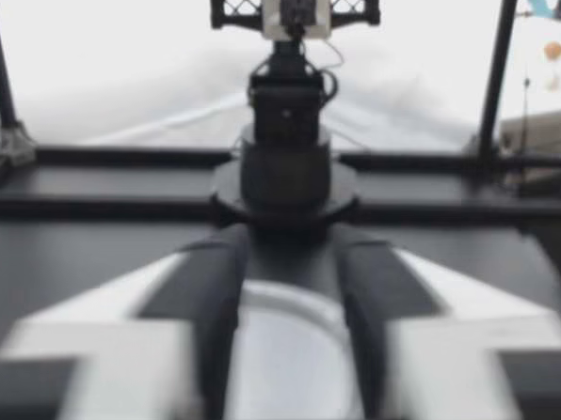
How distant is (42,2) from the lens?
90.7 cm

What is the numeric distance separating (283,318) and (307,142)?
0.712 ft

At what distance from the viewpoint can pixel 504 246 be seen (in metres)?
0.724

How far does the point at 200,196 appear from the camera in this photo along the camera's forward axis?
2.577 ft

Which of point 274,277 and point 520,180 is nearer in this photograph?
point 274,277

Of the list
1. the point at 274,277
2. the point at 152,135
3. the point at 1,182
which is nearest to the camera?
the point at 274,277

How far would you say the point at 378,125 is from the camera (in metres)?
1.041

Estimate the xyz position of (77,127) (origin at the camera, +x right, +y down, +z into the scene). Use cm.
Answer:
(-33.8, -13.8, 101.1)

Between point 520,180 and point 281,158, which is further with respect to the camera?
point 520,180

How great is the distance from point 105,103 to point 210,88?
0.567 ft

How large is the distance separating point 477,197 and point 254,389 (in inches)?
18.99

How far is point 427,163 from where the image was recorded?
0.913 metres

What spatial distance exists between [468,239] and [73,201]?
0.495m

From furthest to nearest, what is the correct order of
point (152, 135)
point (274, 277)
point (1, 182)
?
point (152, 135), point (1, 182), point (274, 277)

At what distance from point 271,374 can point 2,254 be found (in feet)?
1.146

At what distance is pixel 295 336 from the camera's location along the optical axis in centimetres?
55.9

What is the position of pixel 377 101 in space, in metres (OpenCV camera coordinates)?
(0.165, -0.184, 1.014)

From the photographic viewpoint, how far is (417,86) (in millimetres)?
966

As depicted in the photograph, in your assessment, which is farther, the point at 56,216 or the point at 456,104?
the point at 456,104

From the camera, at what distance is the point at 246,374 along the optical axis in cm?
51.5

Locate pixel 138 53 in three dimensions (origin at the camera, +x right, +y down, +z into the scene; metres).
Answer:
(-0.226, -0.252, 0.966)

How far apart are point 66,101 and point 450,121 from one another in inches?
24.64

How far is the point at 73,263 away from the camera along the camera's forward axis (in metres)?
0.661
